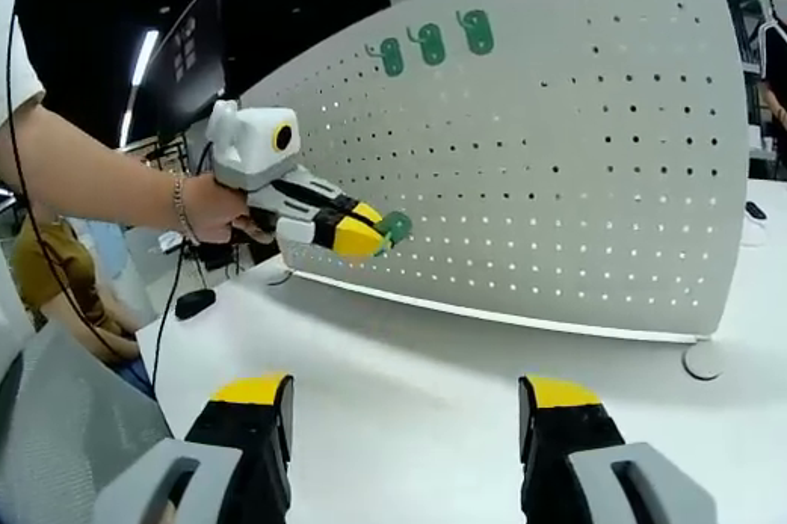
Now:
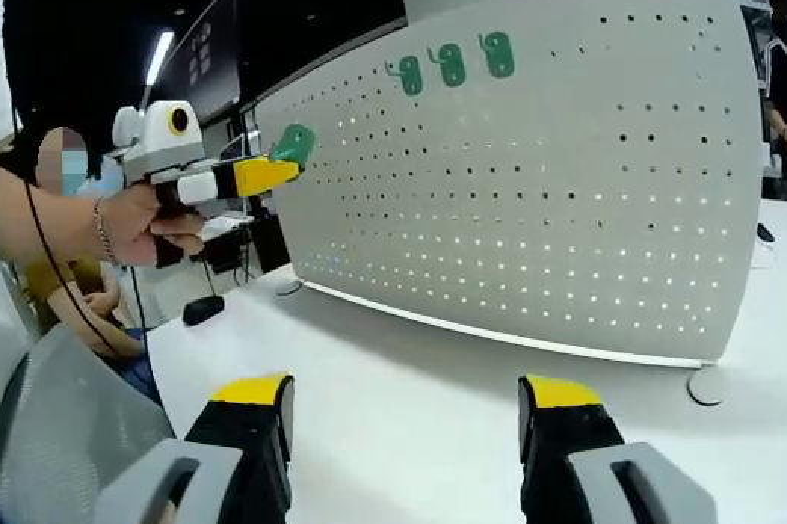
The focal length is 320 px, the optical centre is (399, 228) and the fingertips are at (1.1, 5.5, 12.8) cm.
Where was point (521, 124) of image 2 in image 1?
[503, 99]
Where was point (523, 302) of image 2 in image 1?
[512, 279]
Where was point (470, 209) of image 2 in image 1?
[455, 186]
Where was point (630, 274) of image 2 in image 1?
[618, 246]
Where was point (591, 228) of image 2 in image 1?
[576, 201]
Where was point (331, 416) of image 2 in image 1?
[327, 403]
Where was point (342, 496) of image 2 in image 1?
[342, 487]
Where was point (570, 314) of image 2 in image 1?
[559, 290]
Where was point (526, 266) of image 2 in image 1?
[513, 242]
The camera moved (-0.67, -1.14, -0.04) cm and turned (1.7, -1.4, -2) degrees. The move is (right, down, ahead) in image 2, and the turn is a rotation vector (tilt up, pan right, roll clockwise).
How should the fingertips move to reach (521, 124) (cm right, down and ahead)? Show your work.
Match in image 1: (503, 99)
Lens distortion: too large to triangulate
Depth ≈ 26.8 cm
Right of the camera ≈ 11.2 cm
Down from the camera ≈ -9.6 cm
From the fingertips = (right, down, depth) - fingertips = (11.2, -9.6, 26.8) - (1.1, 5.5, 12.8) = (10.1, -15.1, 14.0) cm
Would closing now pinch that exact spot? no
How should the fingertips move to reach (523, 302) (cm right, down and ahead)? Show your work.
Match in image 1: (512, 279)
Lens distortion: small
Without the rotation = (512, 279) rotated by (-1.7, 1.4, 2) degrees = (519, 293)
Disparity in y = 293 - 302 = -9 px, too small to triangulate
Depth ≈ 32.7 cm
Right of the camera ≈ 13.6 cm
Down from the camera ≈ 8.1 cm
From the fingertips = (right, down, depth) - fingertips = (13.6, 8.1, 32.7) - (1.1, 5.5, 12.8) = (12.5, 2.6, 19.9) cm
Would closing now pinch that exact spot? no
